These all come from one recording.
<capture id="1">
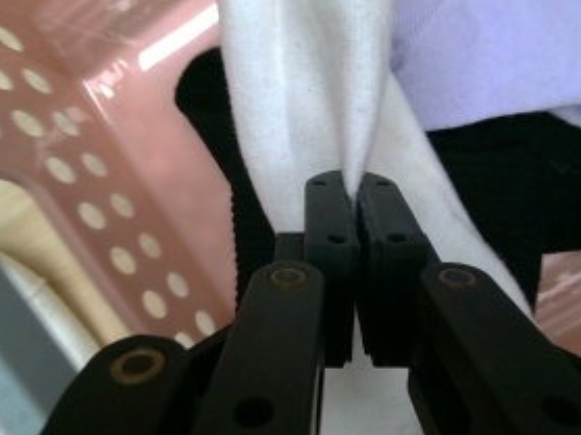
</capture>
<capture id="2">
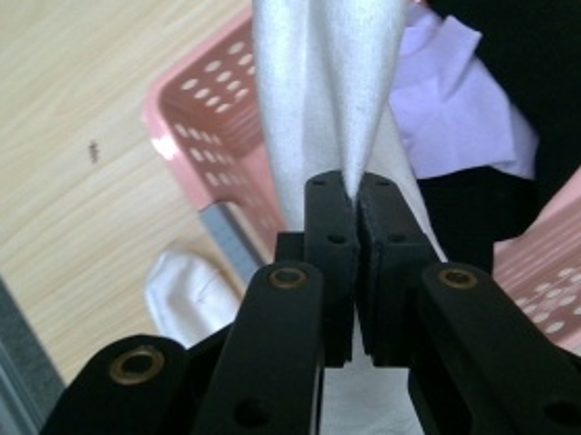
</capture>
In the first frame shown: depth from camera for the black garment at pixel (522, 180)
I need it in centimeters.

13.8

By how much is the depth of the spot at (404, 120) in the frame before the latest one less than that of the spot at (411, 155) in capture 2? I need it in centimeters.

14.7

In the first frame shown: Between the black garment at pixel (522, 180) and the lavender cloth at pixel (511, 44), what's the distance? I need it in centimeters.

4.1

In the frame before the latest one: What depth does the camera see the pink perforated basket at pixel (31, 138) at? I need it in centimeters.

12.6

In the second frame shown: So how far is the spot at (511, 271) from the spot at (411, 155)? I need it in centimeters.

9.4

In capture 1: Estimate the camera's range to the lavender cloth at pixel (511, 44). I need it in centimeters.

12.6

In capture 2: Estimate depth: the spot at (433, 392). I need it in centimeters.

7.5

